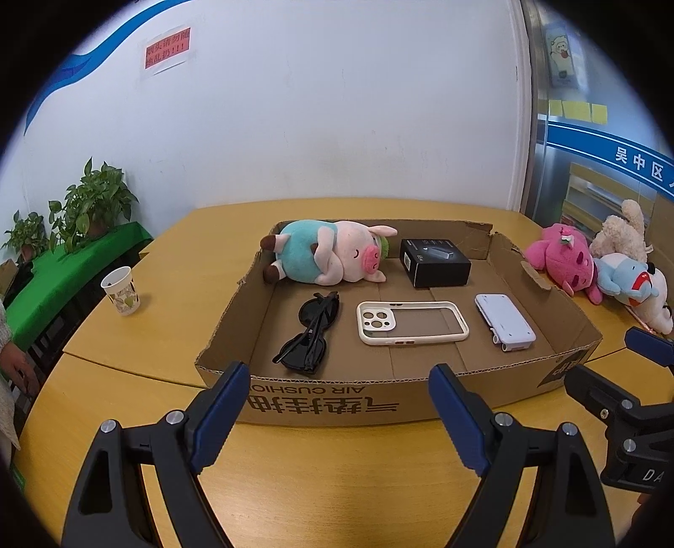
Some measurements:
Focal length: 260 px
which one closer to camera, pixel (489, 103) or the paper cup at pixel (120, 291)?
The paper cup at pixel (120, 291)

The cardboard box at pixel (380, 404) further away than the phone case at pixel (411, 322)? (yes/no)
No

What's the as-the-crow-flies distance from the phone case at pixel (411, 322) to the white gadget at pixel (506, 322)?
About 13.8 cm

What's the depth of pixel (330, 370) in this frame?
About 28.5 cm

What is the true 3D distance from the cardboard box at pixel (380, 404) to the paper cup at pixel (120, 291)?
About 44.3 cm

